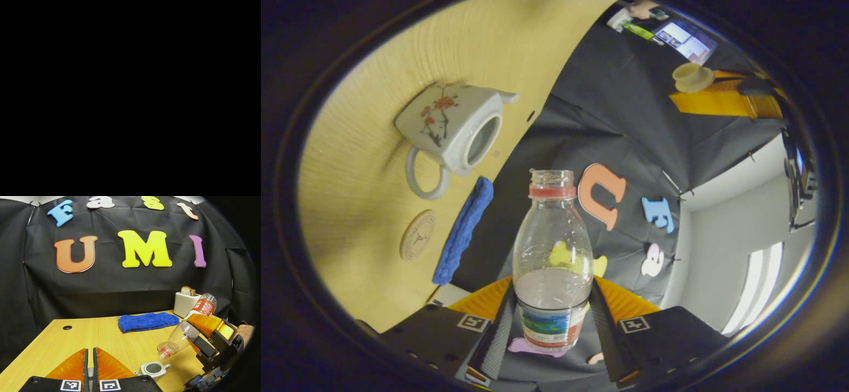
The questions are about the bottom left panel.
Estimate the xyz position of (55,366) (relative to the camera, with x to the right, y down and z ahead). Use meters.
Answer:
(-0.203, 0.253, 0.225)

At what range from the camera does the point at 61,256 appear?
64.7 cm

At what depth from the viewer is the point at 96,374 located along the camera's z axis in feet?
0.231

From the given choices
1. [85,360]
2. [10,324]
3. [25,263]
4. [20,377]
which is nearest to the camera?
[85,360]

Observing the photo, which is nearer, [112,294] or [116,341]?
[116,341]

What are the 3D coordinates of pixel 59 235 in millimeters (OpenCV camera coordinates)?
(-481, -525, 647)

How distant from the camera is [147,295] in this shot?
0.755 metres

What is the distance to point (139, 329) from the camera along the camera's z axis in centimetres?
54.5

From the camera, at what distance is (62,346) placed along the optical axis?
1.137 feet

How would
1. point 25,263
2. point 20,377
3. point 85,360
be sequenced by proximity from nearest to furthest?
point 85,360, point 20,377, point 25,263

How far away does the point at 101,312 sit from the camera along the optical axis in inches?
28.88

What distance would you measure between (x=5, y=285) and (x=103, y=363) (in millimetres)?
804

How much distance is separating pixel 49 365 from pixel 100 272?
0.626 m

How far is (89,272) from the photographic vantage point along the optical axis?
2.241ft

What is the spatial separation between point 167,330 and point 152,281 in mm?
361

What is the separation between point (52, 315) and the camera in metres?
0.676

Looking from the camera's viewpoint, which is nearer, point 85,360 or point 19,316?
point 85,360

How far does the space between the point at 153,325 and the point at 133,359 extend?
262mm

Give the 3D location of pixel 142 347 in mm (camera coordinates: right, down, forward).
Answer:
(63, 227, 401)

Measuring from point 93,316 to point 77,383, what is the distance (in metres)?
0.723

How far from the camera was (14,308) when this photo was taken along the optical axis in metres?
0.449

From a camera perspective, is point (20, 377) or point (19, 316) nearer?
point (20, 377)

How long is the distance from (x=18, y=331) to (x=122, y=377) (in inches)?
33.04
